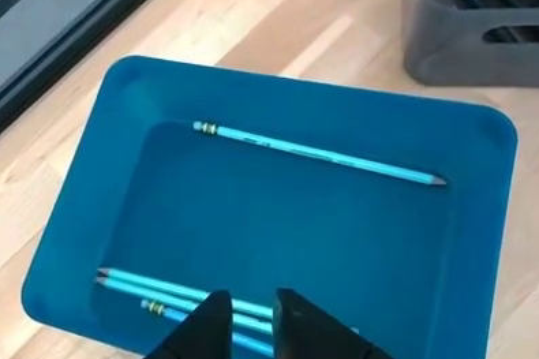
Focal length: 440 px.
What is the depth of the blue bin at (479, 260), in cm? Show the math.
Real size ≈ 25.7 cm
Edges: (54, 205), (498, 268)
Size in the image = sqrt((498 - 54)^2 + (268 - 205)^2) = 448 px
Distance from the camera = focal length * real size / size in the image = 440 * 25.7 / 448 = 25.2 cm
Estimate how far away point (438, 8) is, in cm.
26.4
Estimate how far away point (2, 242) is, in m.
0.356
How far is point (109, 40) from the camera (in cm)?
39.4
